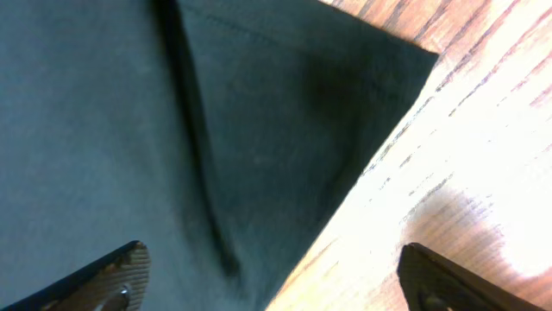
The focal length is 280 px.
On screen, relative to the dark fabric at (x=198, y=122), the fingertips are lower.
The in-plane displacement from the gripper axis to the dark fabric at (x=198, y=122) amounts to 3.4 centimeters to the left and 3.2 centimeters up.
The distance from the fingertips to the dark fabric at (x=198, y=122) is 6.8 centimeters.
